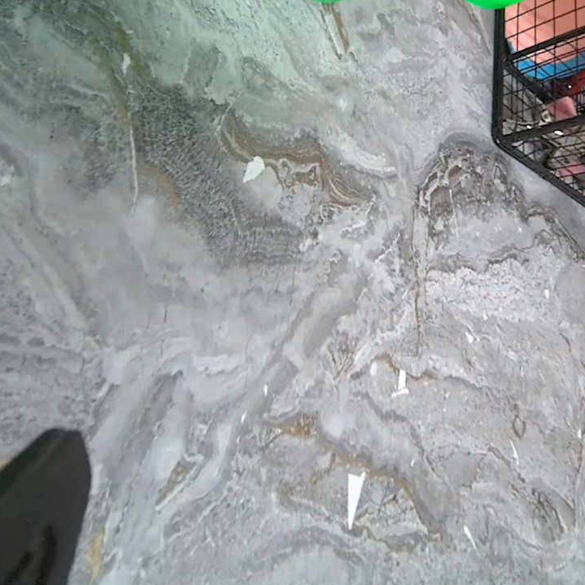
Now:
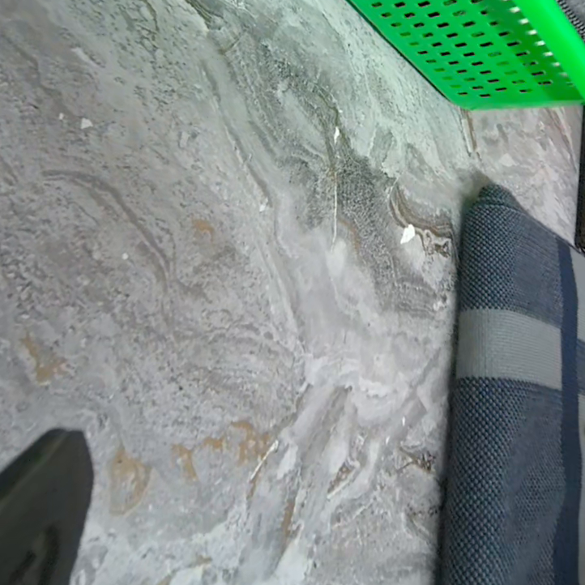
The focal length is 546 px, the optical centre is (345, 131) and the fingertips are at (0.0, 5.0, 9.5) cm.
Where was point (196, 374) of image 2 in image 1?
out of view
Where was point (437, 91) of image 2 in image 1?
out of view
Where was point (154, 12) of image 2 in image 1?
out of view
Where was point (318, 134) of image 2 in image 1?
[94, 68]
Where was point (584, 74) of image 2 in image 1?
out of view
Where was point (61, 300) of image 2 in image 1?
out of view
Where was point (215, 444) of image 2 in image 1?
out of view
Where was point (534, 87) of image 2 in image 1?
out of view
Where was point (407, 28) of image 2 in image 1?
out of view
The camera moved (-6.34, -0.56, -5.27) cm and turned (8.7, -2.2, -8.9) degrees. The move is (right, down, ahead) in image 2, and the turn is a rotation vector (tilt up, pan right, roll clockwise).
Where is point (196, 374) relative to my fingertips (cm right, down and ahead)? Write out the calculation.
Same point in image 1: out of view, so can't triangulate
Estimated depth ≈ 18.2 cm
Right of the camera ≈ -5.0 cm
Down from the camera ≈ 7.6 cm
From the fingertips = (right, down, depth) - fingertips = (-5.0, 7.6, 18.2) - (0.0, 5.0, 9.5) = (-5.0, 2.6, 8.7) cm
Between the fingers? no
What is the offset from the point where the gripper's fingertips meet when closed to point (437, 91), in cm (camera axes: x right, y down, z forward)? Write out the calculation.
Same point in image 1: out of view, so can't triangulate
Estimated depth ≈ 31.2 cm
Right of the camera = (x - centre x) · depth / focal length = (437 - 345) · 31.2 / 546 = 5.3 cm
Down from the camera = (y - centre y) · depth / focal length = (91 - 131) · 31.2 / 546 = -2.3 cm
From the fingertips = (right, down, depth) - fingertips = (5.3, -2.3, 31.2) - (0.0, 5.0, 9.5) = (5.3, -7.3, 21.7) cm
Between the fingers? no
